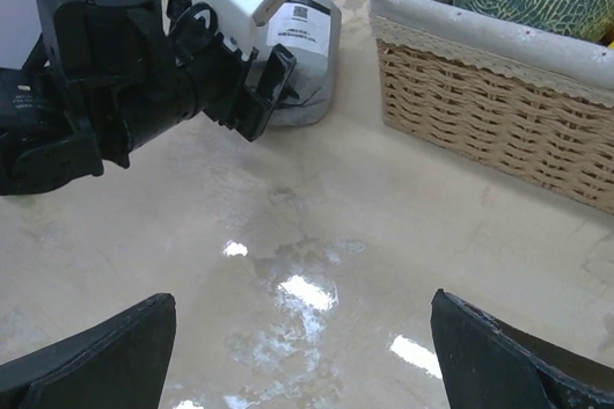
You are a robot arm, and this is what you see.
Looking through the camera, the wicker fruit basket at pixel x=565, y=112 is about 0.340 meters away.
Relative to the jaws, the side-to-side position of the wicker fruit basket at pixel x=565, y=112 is 0.197 meters right.
